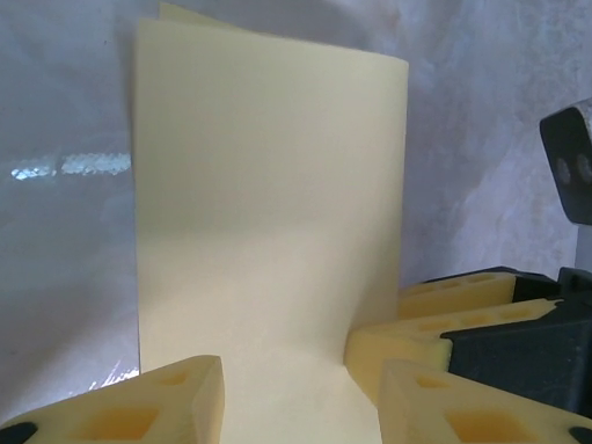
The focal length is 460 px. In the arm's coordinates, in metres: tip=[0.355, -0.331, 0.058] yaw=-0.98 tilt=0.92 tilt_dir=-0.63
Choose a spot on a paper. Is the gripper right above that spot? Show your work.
Paper: at (268, 138)
Where the gripper would land: (183, 326)
Gap right in the image ≈ 0.028 m
Gap up in the image ≈ 0.047 m
Image right, in the arm's axes = (cos(yaw), sin(yaw)) = (cos(-0.98), sin(-0.98)) = (0.557, -0.830)
Image up, in the arm's axes = (-sin(yaw), cos(yaw)) = (0.830, 0.557)
Move = gap right · image right + gap up · image up = 0.028 · (0.557, -0.830) + 0.047 · (0.830, 0.557) = (0.055, 0.003) m
New position = tip + move = (0.355, -0.331) + (0.055, 0.003) = (0.410, -0.328) m
Distance to move = √(0.055² + 0.003²) = 0.055 m
Lined up (within 0.02 m)? 0.055 ≥ 0.02, so no
